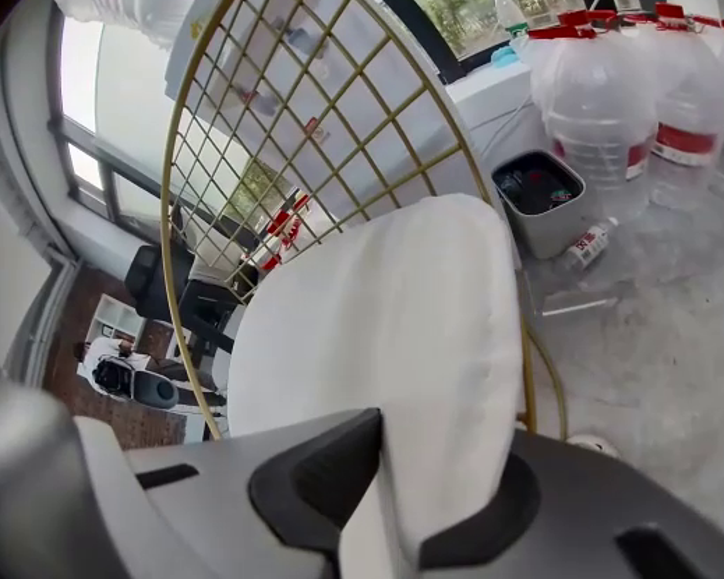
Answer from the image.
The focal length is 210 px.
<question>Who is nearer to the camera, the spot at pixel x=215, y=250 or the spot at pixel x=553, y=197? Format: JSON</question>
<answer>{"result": "spot at pixel x=553, y=197"}</answer>
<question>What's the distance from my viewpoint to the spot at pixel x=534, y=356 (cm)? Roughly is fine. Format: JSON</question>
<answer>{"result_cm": 38}</answer>
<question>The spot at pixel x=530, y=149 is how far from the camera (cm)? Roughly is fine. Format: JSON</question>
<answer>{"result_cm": 45}</answer>
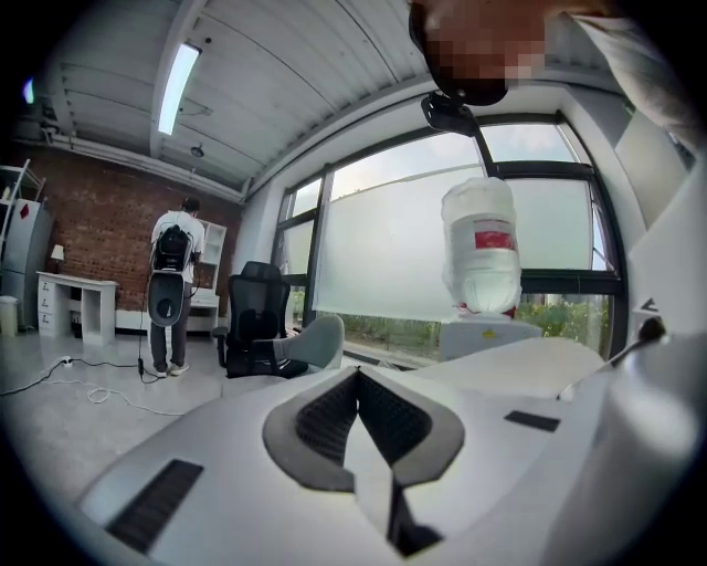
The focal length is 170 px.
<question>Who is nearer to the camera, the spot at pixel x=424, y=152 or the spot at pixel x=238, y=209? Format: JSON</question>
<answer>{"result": "spot at pixel x=424, y=152"}</answer>
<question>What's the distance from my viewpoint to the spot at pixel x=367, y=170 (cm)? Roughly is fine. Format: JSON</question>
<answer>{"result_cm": 161}</answer>
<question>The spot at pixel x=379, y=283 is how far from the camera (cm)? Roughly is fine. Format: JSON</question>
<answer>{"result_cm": 139}</answer>
